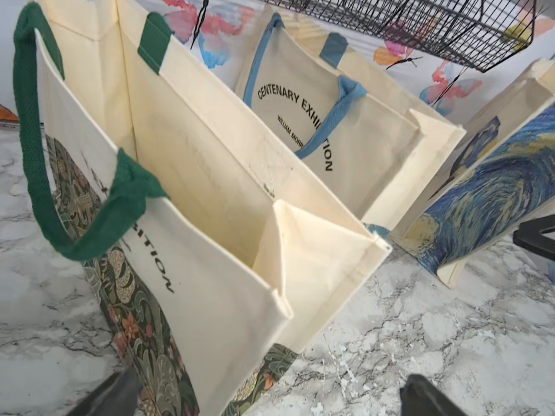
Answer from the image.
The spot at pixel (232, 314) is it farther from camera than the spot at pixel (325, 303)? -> No
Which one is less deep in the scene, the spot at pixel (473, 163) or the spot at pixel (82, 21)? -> The spot at pixel (82, 21)
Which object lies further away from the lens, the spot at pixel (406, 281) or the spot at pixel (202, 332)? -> The spot at pixel (406, 281)
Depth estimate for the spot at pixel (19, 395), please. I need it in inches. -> 9.5 inches
